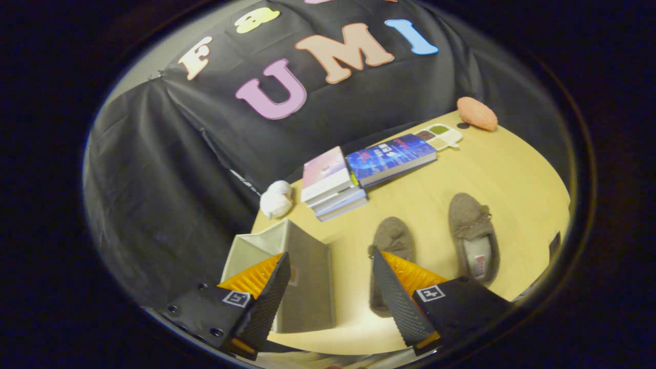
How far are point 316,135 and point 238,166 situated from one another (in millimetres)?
539

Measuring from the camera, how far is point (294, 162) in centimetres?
91.1

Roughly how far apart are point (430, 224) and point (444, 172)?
188mm

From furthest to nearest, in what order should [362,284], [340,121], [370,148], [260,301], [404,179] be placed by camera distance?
[340,121]
[370,148]
[404,179]
[362,284]
[260,301]

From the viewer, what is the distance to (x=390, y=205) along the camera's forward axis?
421 millimetres

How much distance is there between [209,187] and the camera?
73.9 cm

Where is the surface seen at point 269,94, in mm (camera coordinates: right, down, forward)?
(-309, -539, 650)

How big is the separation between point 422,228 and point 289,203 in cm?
49.0

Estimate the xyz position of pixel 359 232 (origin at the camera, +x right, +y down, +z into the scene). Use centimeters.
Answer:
(6.7, 12.1, 40.6)

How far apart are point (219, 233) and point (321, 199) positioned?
2.014ft

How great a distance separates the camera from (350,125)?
0.76 m

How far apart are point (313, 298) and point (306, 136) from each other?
0.79m

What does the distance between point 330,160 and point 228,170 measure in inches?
28.44

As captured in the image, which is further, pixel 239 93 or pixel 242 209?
pixel 242 209

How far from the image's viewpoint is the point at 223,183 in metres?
0.84

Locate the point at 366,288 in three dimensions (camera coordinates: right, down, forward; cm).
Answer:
(6.8, 22.6, 27.9)

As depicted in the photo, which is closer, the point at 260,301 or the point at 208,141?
the point at 260,301

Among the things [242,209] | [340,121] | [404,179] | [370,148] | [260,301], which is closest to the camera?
[260,301]

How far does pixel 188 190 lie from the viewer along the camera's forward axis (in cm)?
60.5

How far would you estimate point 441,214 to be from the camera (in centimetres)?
31.6

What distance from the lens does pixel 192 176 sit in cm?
65.4

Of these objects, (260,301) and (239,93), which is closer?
(260,301)

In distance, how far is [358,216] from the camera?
45.3 cm
